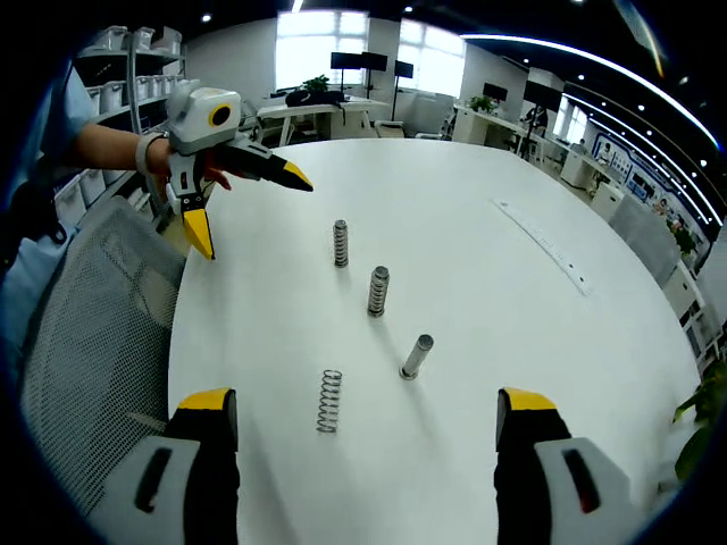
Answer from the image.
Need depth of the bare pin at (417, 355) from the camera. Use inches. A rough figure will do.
7in
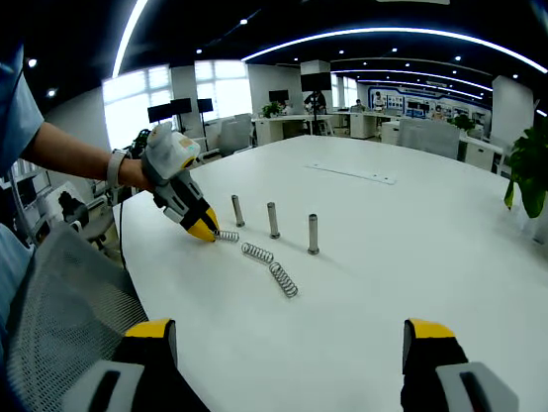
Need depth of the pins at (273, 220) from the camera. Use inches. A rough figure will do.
13in
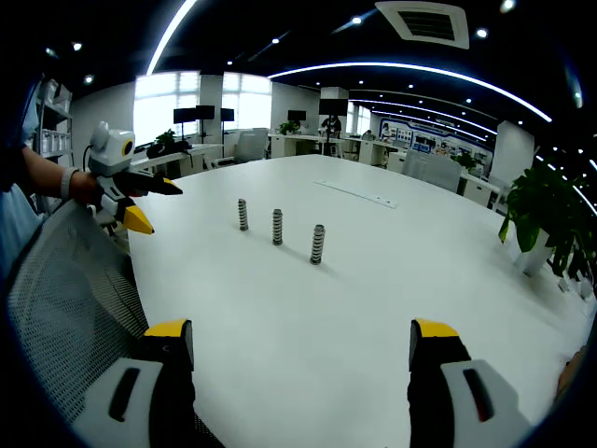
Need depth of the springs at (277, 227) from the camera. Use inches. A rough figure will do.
12in
